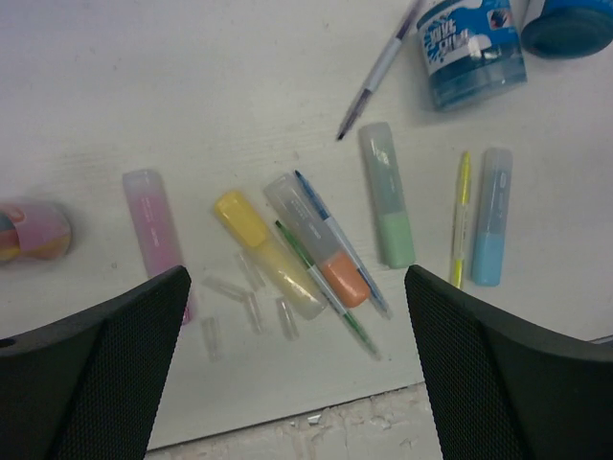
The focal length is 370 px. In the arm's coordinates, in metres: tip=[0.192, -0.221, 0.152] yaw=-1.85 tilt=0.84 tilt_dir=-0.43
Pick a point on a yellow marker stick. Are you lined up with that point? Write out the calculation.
Yellow marker stick: pixel (263, 254)
Where the gripper would land, going straight down: (269, 262)
Error right in the image ≈ -0.004 m
Error up in the image ≈ 0.006 m
Image right, in the arm's axes = (cos(yaw), sin(yaw)) = (cos(-1.85), sin(-1.85)) = (-0.276, -0.961)
Image up, in the arm's axes = (-sin(yaw), cos(yaw)) = (0.961, -0.276)
Move = error right * image right + error up * image up = -0.004 * (-0.276, -0.961) + 0.006 * (0.961, -0.276) = (0.007, 0.002) m
Goal = tip + move = (0.192, -0.221) + (0.007, 0.002) = (0.199, -0.219) m
Length of the move = sqrt(0.007^2 + 0.002^2) = 0.007 m
Lined up (within 0.02 m)? 0.007 < 0.02, so yes
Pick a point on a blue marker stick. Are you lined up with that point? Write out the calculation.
Blue marker stick: pixel (488, 216)
Where the gripper would land, going straight down: (269, 262)
Error right in the image ≈ 0.184 m
Error up in the image ≈ 0.037 m
Image right, in the arm's axes = (cos(yaw), sin(yaw)) = (cos(-1.85), sin(-1.85)) = (-0.276, -0.961)
Image up, in the arm's axes = (-sin(yaw), cos(yaw)) = (0.961, -0.276)
Move = error right * image right + error up * image up = 0.184 * (-0.276, -0.961) + 0.037 * (0.961, -0.276) = (-0.015, -0.187) m
Goal = tip + move = (0.192, -0.221) + (-0.015, -0.187) = (0.177, -0.408) m
Length of the move = sqrt((-0.015)^2 + (-0.187)^2) = 0.188 m
Lined up (within 0.02 m)? 0.188 >= 0.02, so no
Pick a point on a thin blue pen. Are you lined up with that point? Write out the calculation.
Thin blue pen: pixel (305, 184)
Where the gripper would land, going straight down: (269, 262)
Error right in the image ≈ 0.028 m
Error up in the image ≈ 0.060 m
Image right, in the arm's axes = (cos(yaw), sin(yaw)) = (cos(-1.85), sin(-1.85)) = (-0.276, -0.961)
Image up, in the arm's axes = (-sin(yaw), cos(yaw)) = (0.961, -0.276)
Move = error right * image right + error up * image up = 0.028 * (-0.276, -0.961) + 0.060 * (0.961, -0.276) = (0.050, -0.043) m
Goal = tip + move = (0.192, -0.221) + (0.050, -0.043) = (0.242, -0.264) m
Length of the move = sqrt(0.050^2 + (-0.043)^2) = 0.066 m
Lined up (within 0.02 m)? 0.066 >= 0.02, so no
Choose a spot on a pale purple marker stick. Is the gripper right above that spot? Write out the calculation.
Pale purple marker stick: pixel (153, 230)
Where the gripper would land, going straight down: (269, 262)
Error right in the image ≈ -0.083 m
Error up in the image ≈ 0.024 m
Image right, in the arm's axes = (cos(yaw), sin(yaw)) = (cos(-1.85), sin(-1.85)) = (-0.276, -0.961)
Image up, in the arm's axes = (-sin(yaw), cos(yaw)) = (0.961, -0.276)
Move = error right * image right + error up * image up = -0.083 * (-0.276, -0.961) + 0.024 * (0.961, -0.276) = (0.046, 0.073) m
Goal = tip + move = (0.192, -0.221) + (0.046, 0.073) = (0.238, -0.148) m
Length of the move = sqrt(0.046^2 + 0.073^2) = 0.086 m
Lined up (within 0.02 m)? 0.086 >= 0.02, so no
